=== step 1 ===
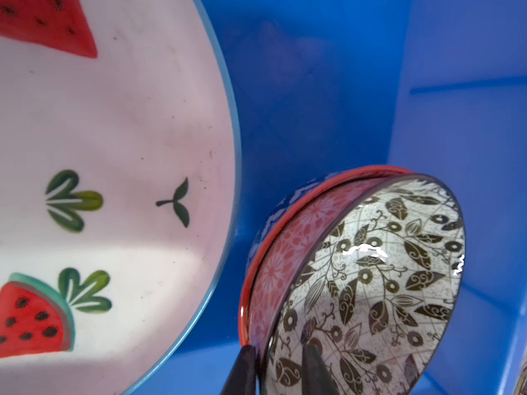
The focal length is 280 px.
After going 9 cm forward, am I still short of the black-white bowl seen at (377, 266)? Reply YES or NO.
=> NO
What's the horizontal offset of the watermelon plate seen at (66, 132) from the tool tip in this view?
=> left: 7.5 cm
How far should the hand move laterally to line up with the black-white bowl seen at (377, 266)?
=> right: 5.6 cm
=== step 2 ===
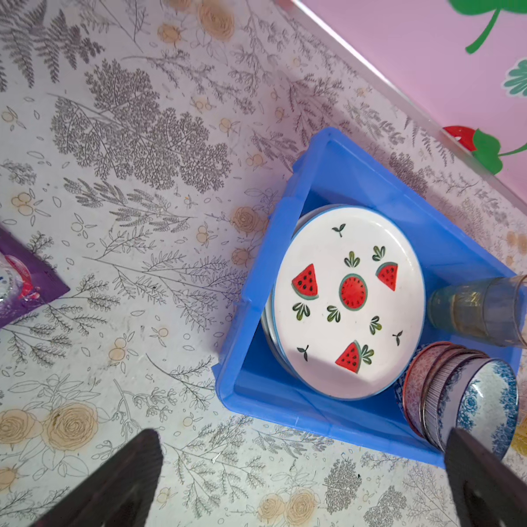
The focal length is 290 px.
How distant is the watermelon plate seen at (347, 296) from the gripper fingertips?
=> 26.1 cm
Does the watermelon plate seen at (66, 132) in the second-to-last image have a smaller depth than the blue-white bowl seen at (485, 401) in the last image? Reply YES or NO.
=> YES
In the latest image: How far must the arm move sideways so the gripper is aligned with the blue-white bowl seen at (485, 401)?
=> right: 22.6 cm
